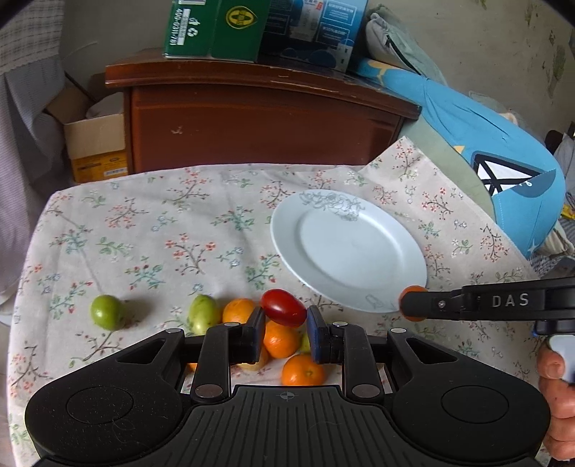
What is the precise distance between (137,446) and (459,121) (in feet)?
1.59

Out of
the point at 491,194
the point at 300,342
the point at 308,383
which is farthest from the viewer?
the point at 491,194

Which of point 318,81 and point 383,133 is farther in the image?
point 383,133

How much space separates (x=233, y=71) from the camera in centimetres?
26.2

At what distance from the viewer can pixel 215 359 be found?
0.08 metres

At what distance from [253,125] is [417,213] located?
298 millimetres

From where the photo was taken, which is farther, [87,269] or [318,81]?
[318,81]

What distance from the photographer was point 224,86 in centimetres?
28.3

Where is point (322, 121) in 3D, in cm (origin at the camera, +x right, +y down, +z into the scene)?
(5.2, -19.1, 37.4)

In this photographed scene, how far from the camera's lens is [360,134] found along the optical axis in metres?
0.41

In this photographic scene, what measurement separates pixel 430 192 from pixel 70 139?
2.046 ft

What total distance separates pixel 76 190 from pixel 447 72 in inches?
46.07

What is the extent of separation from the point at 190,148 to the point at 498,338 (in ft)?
1.63

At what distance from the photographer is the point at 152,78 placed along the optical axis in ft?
0.76

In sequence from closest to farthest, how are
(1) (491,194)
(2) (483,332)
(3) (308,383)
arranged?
(3) (308,383) < (2) (483,332) < (1) (491,194)

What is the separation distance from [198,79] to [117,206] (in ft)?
0.60

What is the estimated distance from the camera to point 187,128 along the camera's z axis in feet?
1.01

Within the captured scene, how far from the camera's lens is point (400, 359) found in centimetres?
7.5

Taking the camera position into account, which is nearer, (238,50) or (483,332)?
(238,50)

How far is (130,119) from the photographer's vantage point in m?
0.27

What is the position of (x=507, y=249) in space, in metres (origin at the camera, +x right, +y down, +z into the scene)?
(0.308, 0.002, 0.285)

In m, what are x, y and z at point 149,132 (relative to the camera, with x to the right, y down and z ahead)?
(-0.180, -0.149, 0.291)

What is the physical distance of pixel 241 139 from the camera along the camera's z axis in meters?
0.35
